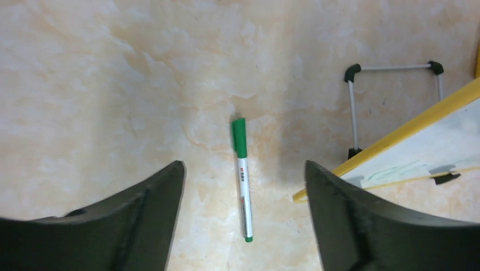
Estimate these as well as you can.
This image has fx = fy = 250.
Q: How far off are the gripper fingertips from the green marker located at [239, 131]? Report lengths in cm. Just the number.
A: 10.4
